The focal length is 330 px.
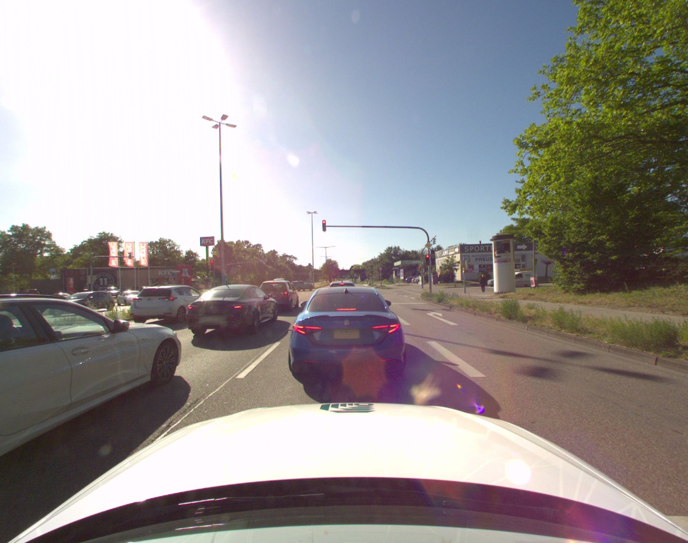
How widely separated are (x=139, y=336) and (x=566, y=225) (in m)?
19.6

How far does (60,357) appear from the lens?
10.2ft

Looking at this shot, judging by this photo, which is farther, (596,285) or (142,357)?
(596,285)

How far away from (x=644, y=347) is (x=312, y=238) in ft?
188

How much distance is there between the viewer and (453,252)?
5858cm

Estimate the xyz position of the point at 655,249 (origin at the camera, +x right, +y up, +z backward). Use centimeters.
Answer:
(1337, 91, -1412)

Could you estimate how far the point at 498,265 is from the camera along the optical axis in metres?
22.5

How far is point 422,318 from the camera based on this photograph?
41.8ft

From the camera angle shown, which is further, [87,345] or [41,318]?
[87,345]

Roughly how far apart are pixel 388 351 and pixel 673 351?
5.45 metres

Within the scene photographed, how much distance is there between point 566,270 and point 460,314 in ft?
19.8

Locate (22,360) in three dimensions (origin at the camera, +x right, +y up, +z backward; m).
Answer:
(-2.73, -0.75, -2.75)

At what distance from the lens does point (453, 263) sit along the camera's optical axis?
5390cm

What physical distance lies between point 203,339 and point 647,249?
15979 millimetres

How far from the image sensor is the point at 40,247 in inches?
2980

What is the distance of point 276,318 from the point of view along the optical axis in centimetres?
1248

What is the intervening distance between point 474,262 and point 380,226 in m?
35.9

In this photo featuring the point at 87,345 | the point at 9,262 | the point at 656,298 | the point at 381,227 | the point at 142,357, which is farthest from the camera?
the point at 9,262

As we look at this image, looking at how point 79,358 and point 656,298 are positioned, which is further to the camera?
point 656,298

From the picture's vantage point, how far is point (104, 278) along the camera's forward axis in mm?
66536

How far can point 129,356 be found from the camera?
4.07m

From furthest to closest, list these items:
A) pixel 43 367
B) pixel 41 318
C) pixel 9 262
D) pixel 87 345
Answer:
pixel 9 262 → pixel 87 345 → pixel 41 318 → pixel 43 367

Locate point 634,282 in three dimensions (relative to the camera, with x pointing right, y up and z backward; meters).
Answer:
(12.21, -0.46, -13.77)
